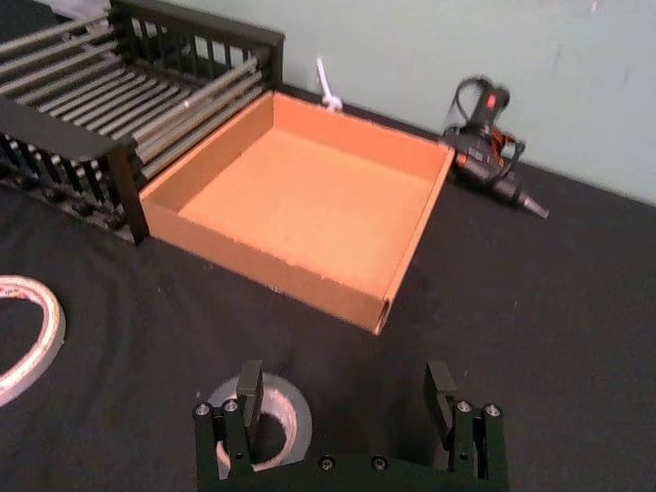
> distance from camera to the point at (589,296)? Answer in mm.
It's about 321 mm away.
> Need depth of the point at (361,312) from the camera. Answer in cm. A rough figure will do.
Maybe 27 cm.
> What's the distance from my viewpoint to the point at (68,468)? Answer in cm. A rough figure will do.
The depth is 21 cm.
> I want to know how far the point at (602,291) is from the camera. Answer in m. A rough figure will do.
Estimated at 0.33 m.
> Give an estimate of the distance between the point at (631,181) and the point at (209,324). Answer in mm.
Approximately 452 mm.
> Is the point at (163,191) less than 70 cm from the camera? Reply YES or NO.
YES
